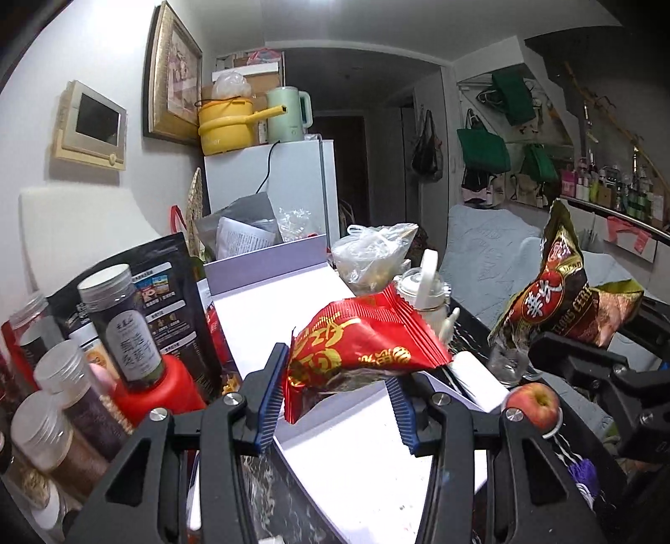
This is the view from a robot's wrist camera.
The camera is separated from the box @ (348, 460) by 0.267 m.
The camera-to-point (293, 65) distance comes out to 1.519 m.
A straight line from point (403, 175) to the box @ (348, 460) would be 3.154 m long.
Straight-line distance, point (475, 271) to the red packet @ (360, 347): 0.868 m.
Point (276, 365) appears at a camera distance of 0.096 m.
